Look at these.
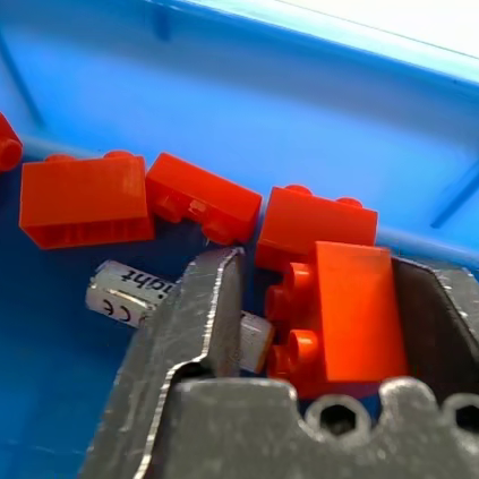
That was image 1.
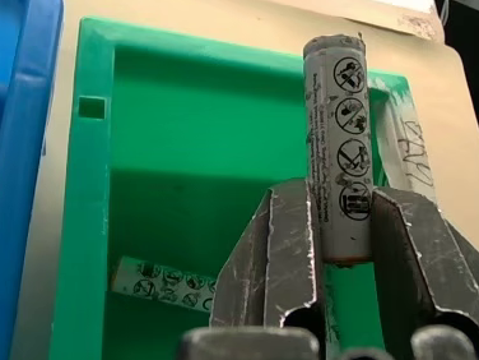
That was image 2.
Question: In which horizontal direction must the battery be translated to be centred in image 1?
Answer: right

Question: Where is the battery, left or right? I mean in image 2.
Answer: right

